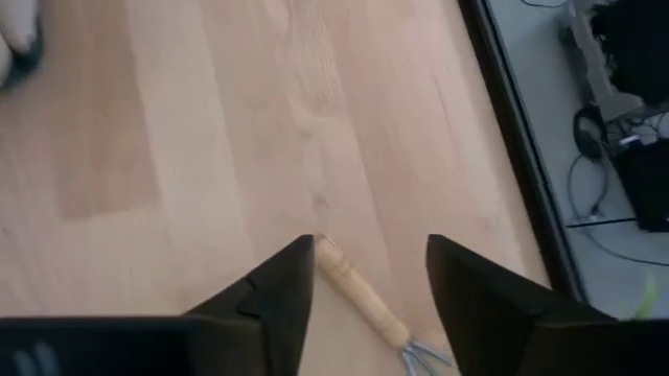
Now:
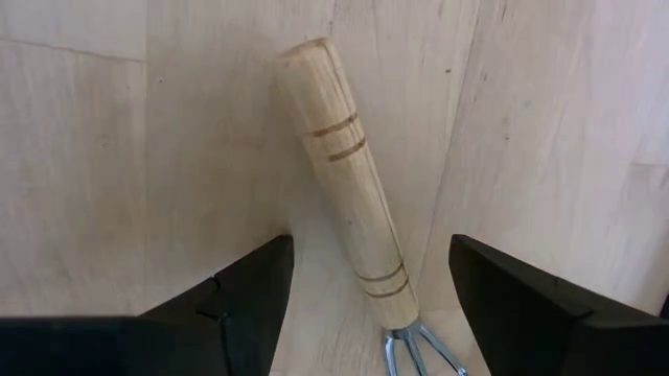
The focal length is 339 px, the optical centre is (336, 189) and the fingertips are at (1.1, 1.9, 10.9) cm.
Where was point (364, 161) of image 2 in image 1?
[357, 274]
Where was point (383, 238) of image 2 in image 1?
[378, 300]
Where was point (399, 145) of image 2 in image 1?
[367, 266]
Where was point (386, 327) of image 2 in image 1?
[394, 345]
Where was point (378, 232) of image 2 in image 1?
[373, 301]
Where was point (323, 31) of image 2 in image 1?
[321, 231]
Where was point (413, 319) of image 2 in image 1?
[407, 336]
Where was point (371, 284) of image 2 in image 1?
[377, 324]
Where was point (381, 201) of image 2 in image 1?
[369, 287]
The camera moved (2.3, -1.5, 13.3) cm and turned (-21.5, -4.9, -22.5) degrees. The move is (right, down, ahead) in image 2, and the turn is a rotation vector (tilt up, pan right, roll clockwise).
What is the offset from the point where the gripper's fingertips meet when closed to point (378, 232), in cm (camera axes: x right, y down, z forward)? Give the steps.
In image 1: (373, 301)
Lens distortion: small
Corrected for the turn = (373, 301) rotated by (21.5, 4.9, 22.5) degrees = (380, 184)
Disparity in y = 184 - 232 = -48 px
Pixels from centre = 184 - 189 = -5 px
Depth = (focal length * move down - pixels from centre * move ahead) / disparity = (339 * (-1.5) - (-5) * 13.3) / (-48) = (-508.5 - (-66.5)) / (-48) = -442 / (-48) = 9.2 cm
Right of the camera = (x - centre x) * depth / focal length = (378 - 336) * 9.2 / 339 = 1.1 cm
Down from the camera = (y - centre y) * depth / focal length = (232 - 189) * 9.2 / 339 = 1.2 cm
From the fingertips = (right, down, depth) - fingertips = (1.1, 1.2, 9.2) - (1.1, 1.9, 10.9) = (0.0, -0.7, -1.7) cm
Is that point where the fingertips would close? maybe
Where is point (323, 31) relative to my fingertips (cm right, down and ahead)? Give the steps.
In image 1: (321, 231)
Lens distortion: small
Corrected for the turn = (321, 231) rotated by (21.5, 4.9, 22.5) degrees = (360, 102)
Disparity in y = 102 - 31 = 71 px
Pixels from centre = 102 - 189 = -87 px
Depth = (focal length * move down - pixels from centre * move ahead) / disparity = (339 * (-1.5) - (-87) * 13.3) / 71 = (-508.5 - (-1157.1)) / 71 = 648.6 / 71 = 9.1 cm
Right of the camera = (x - centre x) * depth / focal length = (323 - 336) * 9.1 / 339 = -0.3 cm
Down from the camera = (y - centre y) * depth / focal length = (31 - 189) * 9.1 / 339 = -4.2 cm
From the fingertips = (right, down, depth) - fingertips = (-0.3, -4.2, 9.1) - (1.1, 1.9, 10.9) = (-1.4, -6.1, -1.8) cm
Is that point where the fingertips would close? no
